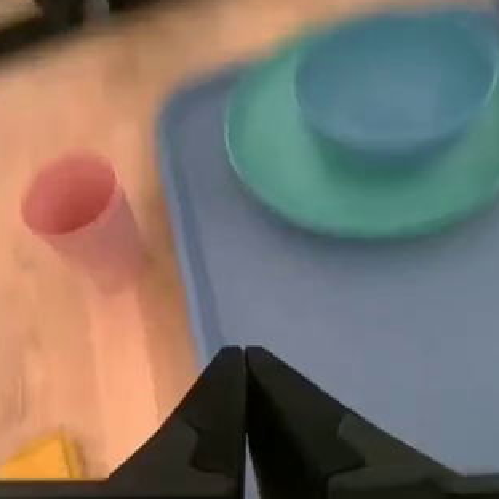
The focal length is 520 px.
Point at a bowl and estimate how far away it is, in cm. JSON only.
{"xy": [397, 72], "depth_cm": 45.7}
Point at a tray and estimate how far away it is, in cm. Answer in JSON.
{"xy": [496, 333], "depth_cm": 37.5}
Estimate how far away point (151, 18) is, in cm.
65.8
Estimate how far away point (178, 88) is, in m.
0.55
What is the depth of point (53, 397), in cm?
43.7
